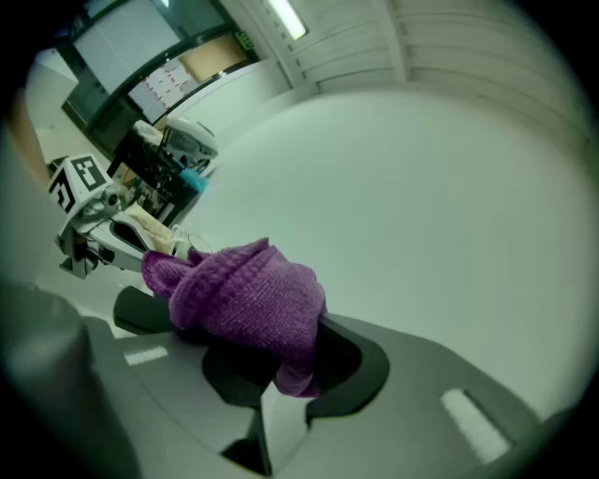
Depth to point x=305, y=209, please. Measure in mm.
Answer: It's 286 millimeters away.
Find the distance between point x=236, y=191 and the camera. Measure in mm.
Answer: Close to 497 millimeters.
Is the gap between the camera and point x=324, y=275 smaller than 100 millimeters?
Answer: No
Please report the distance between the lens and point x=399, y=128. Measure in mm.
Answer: 321 millimeters, roughly.
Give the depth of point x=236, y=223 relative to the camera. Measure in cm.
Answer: Point x=236, y=223 sits about 37.3 centimeters away.
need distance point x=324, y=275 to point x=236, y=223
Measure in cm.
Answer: Estimated: 29.2 centimeters.
